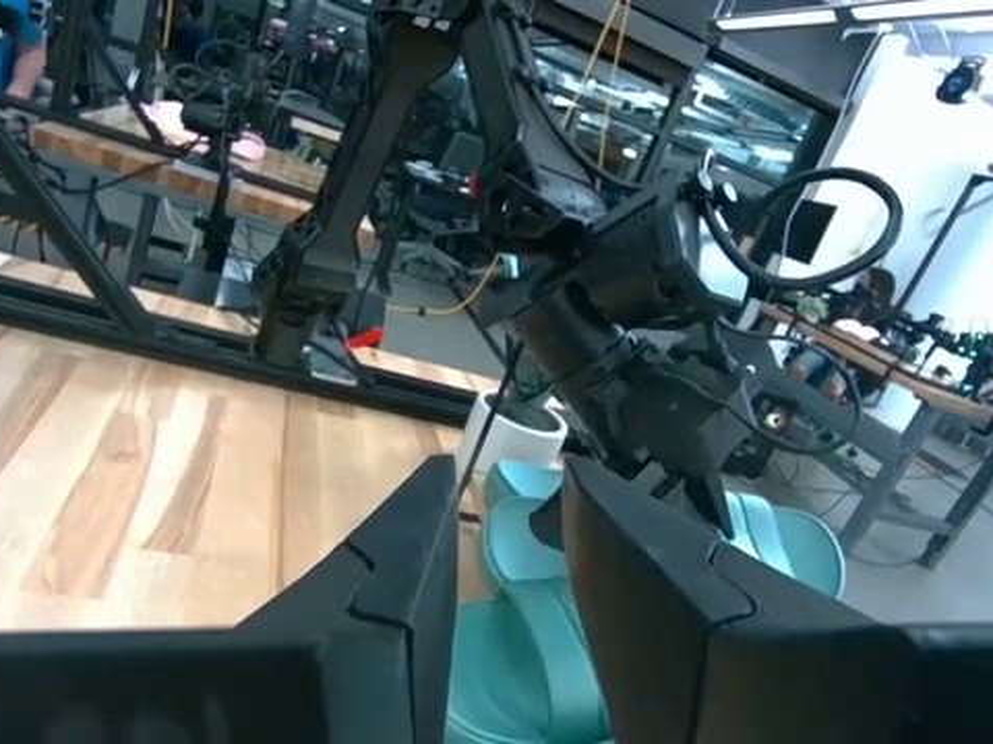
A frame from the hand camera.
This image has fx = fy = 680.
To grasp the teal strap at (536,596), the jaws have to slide right.
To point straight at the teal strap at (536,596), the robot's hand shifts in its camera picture down.
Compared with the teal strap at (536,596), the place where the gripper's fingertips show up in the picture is higher.
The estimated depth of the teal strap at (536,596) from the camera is 0.360 meters.
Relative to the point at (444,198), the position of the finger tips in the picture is lower.
